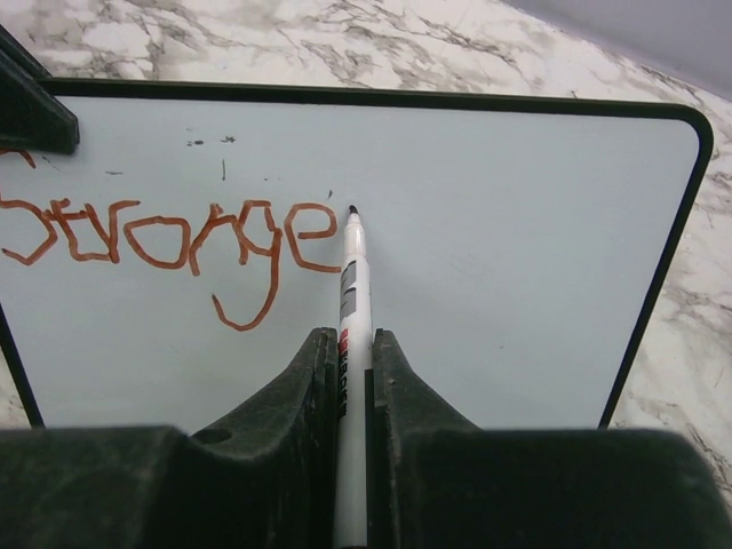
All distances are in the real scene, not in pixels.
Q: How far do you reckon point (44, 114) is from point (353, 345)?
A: 13.2 cm
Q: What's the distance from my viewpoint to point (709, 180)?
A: 43.6 cm
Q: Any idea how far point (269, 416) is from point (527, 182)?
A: 15.3 cm
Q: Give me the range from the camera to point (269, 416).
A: 8.3 cm
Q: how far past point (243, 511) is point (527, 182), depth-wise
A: 14.6 cm
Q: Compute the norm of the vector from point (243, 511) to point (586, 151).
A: 18.8 cm
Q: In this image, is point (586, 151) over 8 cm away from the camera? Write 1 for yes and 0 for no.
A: 1
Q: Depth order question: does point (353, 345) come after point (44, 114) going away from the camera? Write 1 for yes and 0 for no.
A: 0
